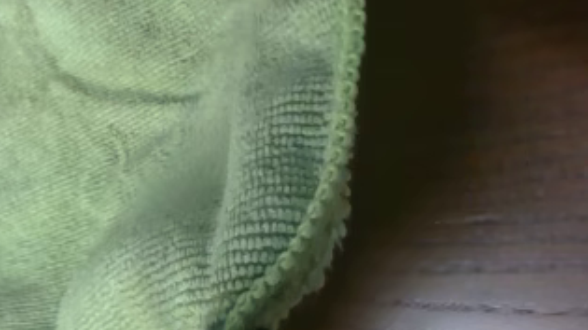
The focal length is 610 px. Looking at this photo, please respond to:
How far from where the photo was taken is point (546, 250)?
151 millimetres

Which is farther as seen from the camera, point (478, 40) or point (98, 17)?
point (98, 17)

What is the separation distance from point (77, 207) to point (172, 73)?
68 millimetres

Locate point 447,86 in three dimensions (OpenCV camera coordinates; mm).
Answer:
(37, -20, 155)

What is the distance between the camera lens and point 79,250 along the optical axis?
0.22m

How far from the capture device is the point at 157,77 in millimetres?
193

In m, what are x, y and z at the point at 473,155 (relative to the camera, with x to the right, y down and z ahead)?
(0.043, -0.002, 0.155)

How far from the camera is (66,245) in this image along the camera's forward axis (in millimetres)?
224

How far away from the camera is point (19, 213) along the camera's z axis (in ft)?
0.77

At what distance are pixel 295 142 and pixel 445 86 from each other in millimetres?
52

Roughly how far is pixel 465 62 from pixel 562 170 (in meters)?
0.03

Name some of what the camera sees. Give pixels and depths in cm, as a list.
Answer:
- cloth [96, 101]: 20.7 cm

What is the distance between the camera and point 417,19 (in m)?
0.16

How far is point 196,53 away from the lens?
0.605 feet

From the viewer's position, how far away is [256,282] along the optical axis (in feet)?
0.33

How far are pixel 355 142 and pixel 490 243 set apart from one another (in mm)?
42

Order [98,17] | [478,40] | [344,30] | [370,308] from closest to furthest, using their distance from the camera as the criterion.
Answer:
[344,30] < [478,40] < [370,308] < [98,17]

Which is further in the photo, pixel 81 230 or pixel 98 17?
pixel 81 230
